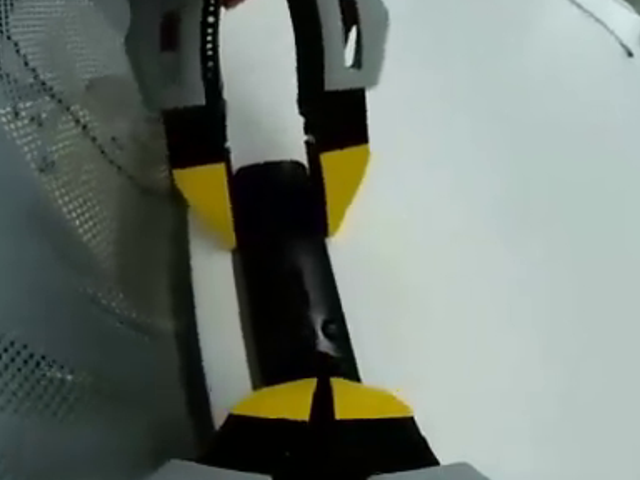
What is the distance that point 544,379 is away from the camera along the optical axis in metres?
0.145

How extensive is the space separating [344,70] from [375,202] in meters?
0.081

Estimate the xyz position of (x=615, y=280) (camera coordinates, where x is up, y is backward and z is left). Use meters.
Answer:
(-0.033, -0.172, -0.196)

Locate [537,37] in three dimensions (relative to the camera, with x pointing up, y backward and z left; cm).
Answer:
(22.4, -29.5, -25.1)

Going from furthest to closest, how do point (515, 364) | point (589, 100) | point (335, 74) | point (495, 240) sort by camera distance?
point (589, 100), point (495, 240), point (515, 364), point (335, 74)

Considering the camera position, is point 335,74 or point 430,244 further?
point 430,244

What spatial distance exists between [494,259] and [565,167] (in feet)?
0.368

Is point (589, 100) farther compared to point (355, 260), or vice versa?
point (589, 100)

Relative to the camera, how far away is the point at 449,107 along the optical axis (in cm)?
21.8

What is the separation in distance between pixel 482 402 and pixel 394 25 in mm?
288

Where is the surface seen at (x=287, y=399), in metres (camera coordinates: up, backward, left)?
(-0.045, -0.092, 0.009)

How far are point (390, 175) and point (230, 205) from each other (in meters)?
0.093

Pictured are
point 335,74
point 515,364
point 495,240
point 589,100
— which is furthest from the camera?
point 589,100

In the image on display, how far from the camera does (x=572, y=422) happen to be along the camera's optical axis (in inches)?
5.27

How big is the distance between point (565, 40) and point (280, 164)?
0.416 meters

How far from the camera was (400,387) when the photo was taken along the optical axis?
14.2cm

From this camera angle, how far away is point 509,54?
265 millimetres

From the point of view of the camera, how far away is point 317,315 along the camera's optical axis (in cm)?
13.8

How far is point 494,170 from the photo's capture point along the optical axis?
198mm

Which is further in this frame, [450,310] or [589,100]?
[589,100]

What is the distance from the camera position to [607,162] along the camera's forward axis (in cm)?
21.8

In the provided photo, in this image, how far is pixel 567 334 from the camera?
0.156 metres

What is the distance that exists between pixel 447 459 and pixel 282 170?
155 mm
